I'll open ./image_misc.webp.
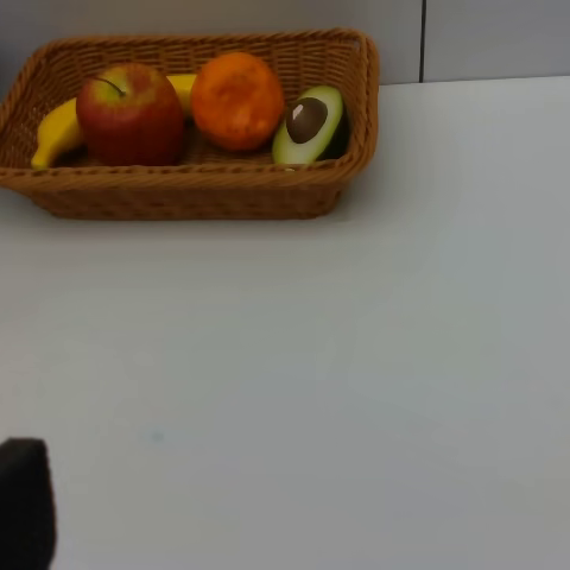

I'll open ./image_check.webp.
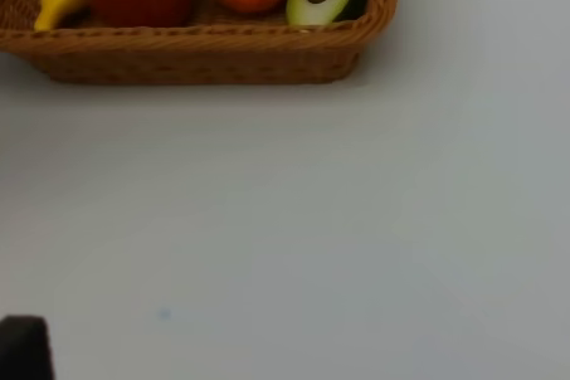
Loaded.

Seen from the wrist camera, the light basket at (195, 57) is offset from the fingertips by 4 inches left.
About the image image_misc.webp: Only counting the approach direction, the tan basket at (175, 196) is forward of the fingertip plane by 16 inches.
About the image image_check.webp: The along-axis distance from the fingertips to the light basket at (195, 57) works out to 16 inches.
